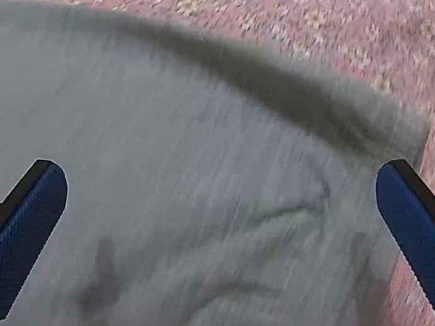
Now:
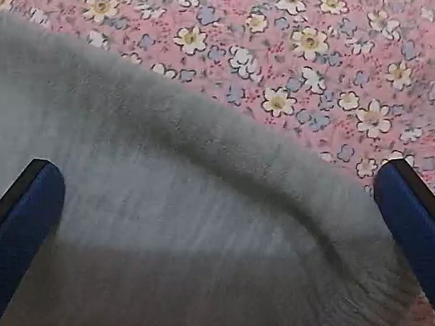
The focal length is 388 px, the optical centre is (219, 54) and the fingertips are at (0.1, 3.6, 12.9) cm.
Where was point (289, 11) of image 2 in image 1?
[300, 3]
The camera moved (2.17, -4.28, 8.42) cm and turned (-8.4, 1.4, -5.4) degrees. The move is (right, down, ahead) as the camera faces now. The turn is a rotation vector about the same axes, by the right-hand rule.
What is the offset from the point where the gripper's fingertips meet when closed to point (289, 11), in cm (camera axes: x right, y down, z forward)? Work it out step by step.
Same point in image 1: (300, 3)
Lens distortion: small
Without the rotation = (300, 3) rotated by (8.4, -1.4, 5.4) degrees = (300, -48)
Parallax in y = -48 - 11 = -59 px
Pixels from centre = -48 - 54 = -102 px
Depth = (focal length × move down - pixels from centre × move ahead) / parallax = (388 × (-4.28) - (-102) × 8.42) / (-59) = (-1660.64 - (-858.84)) / (-59) = -801.8 / (-59) = 13.6 cm
Right of the camera = (x - centre x) × depth / focal length = (289 - 219) × 13.6 / 388 = 2.5 cm
Down from the camera = (y - centre y) × depth / focal length = (11 - 54) × 13.6 / 388 = -1.5 cm
Offset = (right, down, depth) - fingertips = (2.5, -1.5, 13.6) - (0.1, 3.6, 12.9) = (2.4, -5.1, 0.7) cm
Between the fingers? no
